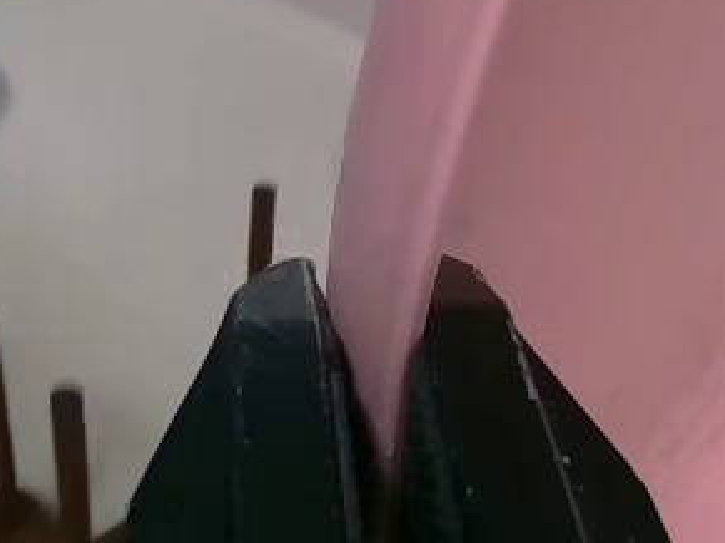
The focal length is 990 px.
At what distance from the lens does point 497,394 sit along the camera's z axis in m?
0.070

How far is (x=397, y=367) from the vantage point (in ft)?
0.238

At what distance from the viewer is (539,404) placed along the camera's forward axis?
0.232ft

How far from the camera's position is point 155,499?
0.064 meters

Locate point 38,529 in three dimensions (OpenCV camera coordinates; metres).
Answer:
(-0.093, 0.074, 0.276)

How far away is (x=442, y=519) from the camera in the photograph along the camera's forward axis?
6.6cm

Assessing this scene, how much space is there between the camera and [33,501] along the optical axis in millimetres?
285

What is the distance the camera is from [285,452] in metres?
0.064

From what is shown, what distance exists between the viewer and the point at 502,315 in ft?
0.253

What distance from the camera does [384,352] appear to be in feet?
0.238
